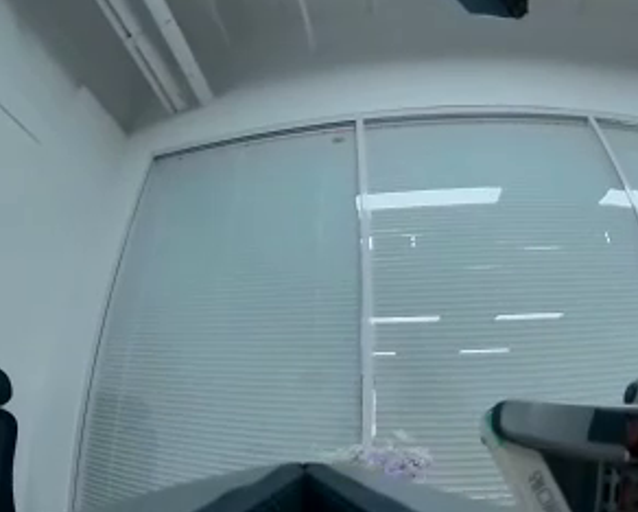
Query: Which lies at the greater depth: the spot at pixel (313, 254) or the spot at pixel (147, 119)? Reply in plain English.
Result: Farther: the spot at pixel (147, 119)
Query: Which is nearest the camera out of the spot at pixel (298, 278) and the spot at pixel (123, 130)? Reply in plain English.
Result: The spot at pixel (298, 278), it seems.
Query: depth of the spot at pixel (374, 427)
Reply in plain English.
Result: Maybe 810 mm.
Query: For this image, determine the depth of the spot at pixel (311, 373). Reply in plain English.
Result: It's roughly 917 mm from the lens.
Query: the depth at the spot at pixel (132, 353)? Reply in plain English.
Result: Depth: 1031 mm.
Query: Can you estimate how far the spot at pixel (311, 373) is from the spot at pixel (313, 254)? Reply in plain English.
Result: Approximately 389 mm.
